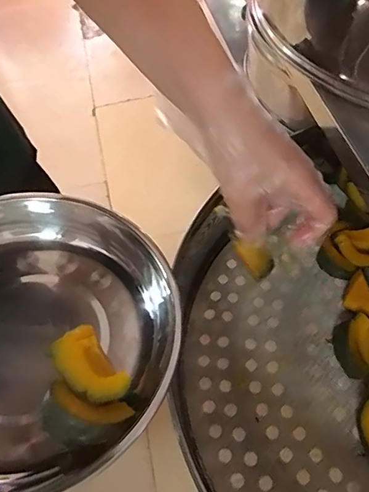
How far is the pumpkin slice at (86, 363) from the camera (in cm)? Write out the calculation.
Edges: (67, 331), (119, 399)
Actual size ≈ 6.1 cm
Apparent size = √((119 − 67)² + (399 − 331)²) = 86 px
Focal length ≈ 420 px
Depth = focal length × actual size ÷ apparent size = 420 × 6.1 ÷ 86 = 29.8 cm
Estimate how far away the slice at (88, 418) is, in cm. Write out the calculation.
Edges: (49, 389), (133, 416)
Actual size ≈ 6.1 cm
Apparent size = √((133 − 49)² + (416 − 389)²) = 88 px
Depth = focal length × actual size ÷ apparent size = 420 × 6.1 ÷ 88 = 29.1 cm
